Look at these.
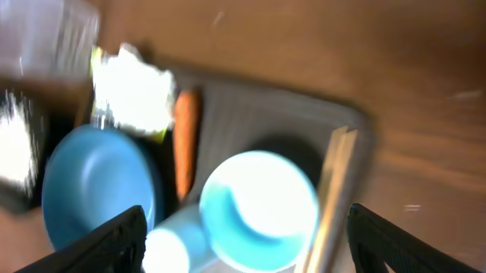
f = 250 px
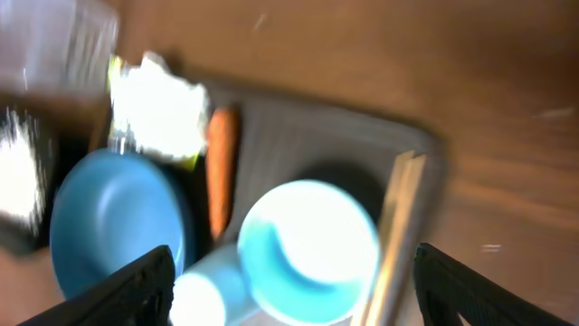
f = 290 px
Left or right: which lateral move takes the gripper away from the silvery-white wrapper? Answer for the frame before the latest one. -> Right.
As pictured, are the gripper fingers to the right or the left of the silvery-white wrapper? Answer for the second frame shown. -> Right.
